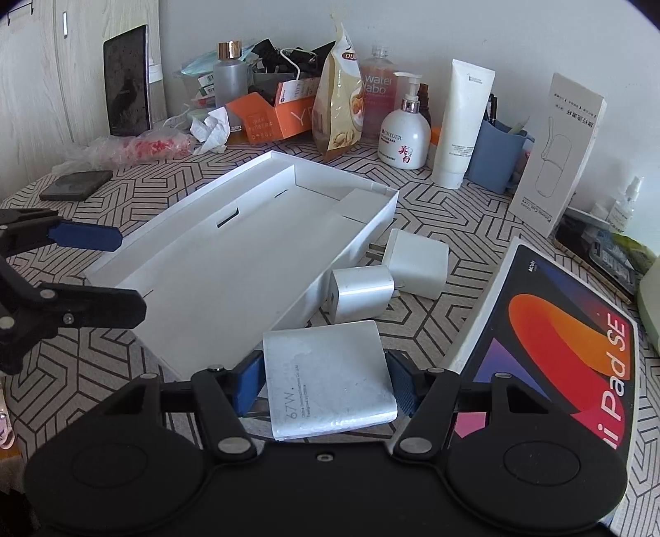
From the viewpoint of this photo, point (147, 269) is two hundred twenty-eight millimetres away.
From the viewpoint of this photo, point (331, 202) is three hundred forty-one millimetres away.
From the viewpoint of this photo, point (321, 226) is two hundred sixty-three millimetres away.
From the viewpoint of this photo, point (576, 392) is one hundred forty-seven millimetres away.
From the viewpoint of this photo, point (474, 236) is three hundred twenty-two millimetres away.
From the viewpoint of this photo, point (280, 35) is five hundred nine millimetres away.
